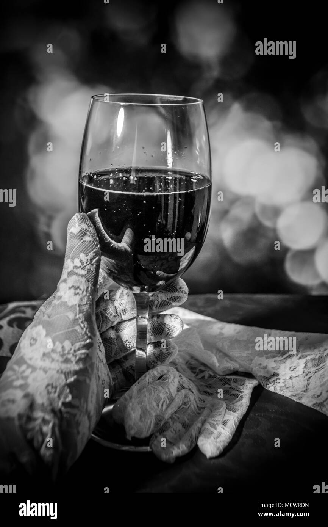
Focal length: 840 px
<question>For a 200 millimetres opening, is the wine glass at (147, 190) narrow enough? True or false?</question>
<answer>true</answer>
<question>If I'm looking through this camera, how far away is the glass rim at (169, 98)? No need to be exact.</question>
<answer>515 millimetres</answer>
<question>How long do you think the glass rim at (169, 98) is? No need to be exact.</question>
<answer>67 millimetres</answer>
